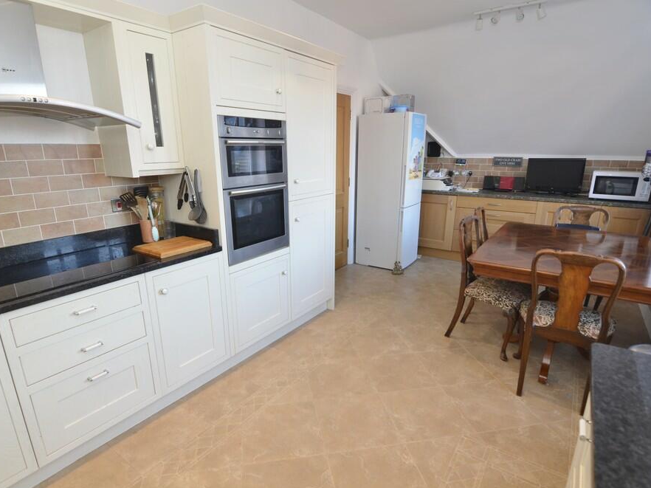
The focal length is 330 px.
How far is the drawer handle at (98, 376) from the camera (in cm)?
161.7
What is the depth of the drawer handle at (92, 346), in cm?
157.3
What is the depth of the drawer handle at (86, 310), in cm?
152.1
